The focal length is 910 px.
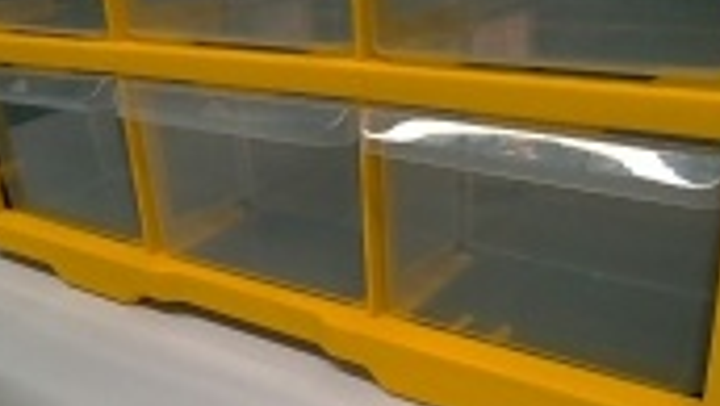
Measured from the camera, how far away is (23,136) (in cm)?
44.1

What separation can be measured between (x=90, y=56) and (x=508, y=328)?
205 millimetres

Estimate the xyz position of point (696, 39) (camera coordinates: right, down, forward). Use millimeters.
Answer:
(85, -41, 249)

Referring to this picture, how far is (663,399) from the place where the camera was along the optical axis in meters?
0.28

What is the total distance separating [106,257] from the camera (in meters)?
0.41

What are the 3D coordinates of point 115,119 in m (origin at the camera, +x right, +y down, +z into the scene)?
(-0.105, -0.036, 0.388)

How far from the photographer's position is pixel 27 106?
1.405 ft

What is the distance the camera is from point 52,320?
1.343 ft

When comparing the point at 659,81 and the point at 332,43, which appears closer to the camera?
the point at 659,81

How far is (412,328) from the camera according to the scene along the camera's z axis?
0.33 metres

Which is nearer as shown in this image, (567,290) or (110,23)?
(567,290)

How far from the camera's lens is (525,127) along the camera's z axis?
0.908 ft

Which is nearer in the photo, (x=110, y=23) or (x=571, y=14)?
(x=571, y=14)

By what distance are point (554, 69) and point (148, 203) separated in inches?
7.76

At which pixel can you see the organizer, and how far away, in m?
(353, 89), 0.306 m

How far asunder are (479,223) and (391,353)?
5.9 cm

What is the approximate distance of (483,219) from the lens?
0.30m

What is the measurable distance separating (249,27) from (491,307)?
132 mm
